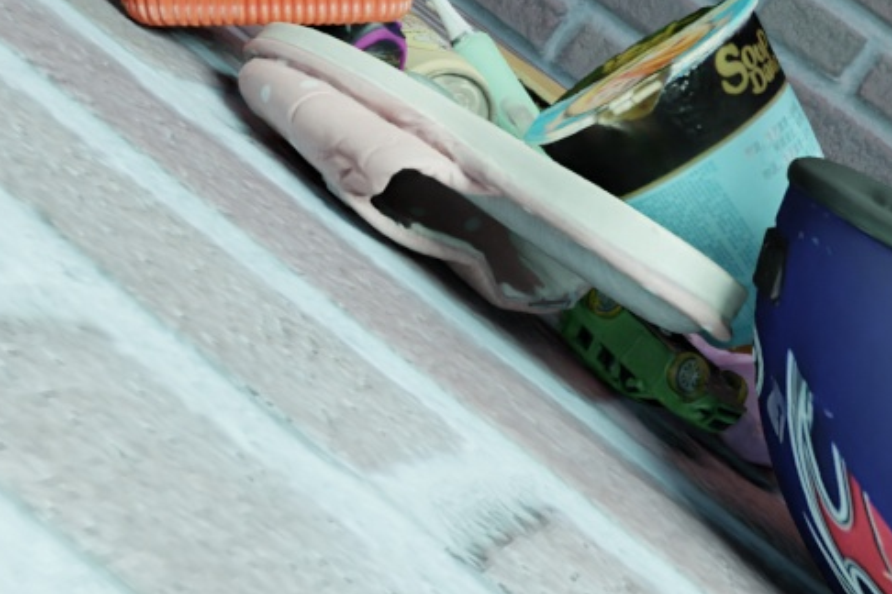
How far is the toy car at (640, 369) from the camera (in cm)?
67.4
